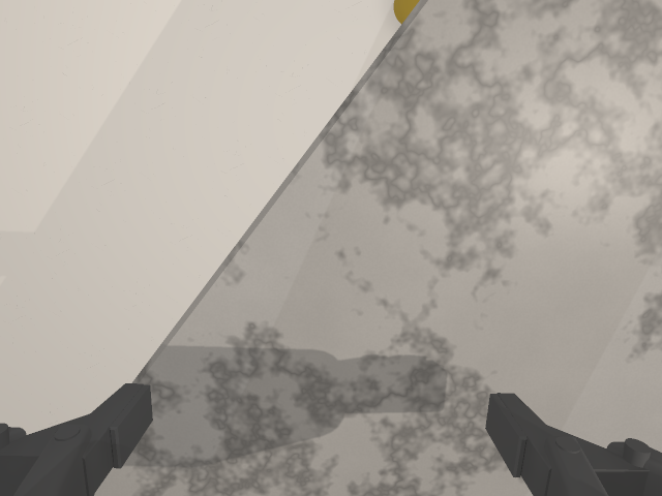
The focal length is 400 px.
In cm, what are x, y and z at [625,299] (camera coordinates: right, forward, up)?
(9.9, 13.5, -1.7)

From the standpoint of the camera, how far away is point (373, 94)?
0.394ft

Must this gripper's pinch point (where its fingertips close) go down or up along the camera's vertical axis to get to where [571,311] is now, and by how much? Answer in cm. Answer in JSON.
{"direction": "up", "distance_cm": 2.2}

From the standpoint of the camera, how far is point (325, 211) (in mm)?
128

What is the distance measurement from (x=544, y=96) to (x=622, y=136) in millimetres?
28

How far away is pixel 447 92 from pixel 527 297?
72 mm

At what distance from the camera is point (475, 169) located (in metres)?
0.125

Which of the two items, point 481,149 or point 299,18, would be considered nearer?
point 481,149

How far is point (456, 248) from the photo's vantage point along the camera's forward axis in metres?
0.131

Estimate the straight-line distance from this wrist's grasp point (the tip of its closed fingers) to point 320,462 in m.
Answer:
0.053

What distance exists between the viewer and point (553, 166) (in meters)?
0.125

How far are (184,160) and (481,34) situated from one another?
93.1 centimetres

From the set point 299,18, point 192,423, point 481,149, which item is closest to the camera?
point 481,149

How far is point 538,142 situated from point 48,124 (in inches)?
43.75

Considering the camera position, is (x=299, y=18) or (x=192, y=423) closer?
(x=192, y=423)

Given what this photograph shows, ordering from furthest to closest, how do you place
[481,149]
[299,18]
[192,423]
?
[299,18] → [192,423] → [481,149]

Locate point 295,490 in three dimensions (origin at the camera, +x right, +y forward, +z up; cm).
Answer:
(-1.3, 15.1, -9.1)

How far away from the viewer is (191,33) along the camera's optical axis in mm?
889

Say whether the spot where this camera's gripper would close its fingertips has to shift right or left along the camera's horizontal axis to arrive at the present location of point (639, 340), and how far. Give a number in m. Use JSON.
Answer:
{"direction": "right", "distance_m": 0.109}

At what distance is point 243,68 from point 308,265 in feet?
2.939

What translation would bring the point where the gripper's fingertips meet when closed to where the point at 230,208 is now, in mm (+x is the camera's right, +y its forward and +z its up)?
(-242, 865, 140)

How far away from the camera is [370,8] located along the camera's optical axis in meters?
0.879

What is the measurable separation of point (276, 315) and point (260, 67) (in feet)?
2.927

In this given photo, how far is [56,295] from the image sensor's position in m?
1.023

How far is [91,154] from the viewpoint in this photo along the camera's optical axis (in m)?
0.946

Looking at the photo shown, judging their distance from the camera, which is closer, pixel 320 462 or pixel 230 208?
pixel 320 462

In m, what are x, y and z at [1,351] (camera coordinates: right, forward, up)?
(-0.868, 1.058, -0.274)
